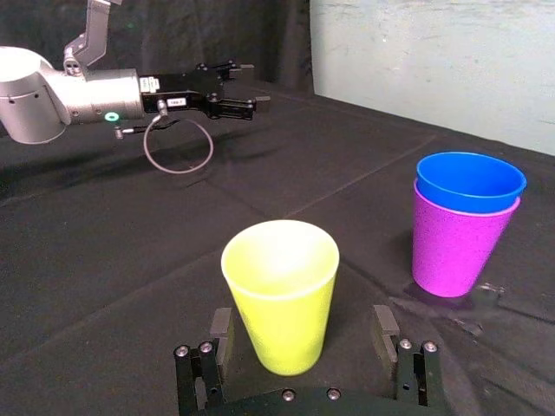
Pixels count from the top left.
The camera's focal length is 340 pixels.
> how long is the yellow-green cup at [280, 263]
Approximately 3.5 inches.
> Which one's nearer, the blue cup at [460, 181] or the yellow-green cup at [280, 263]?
The yellow-green cup.
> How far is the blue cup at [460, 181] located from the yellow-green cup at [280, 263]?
Approximately 5.9 inches.
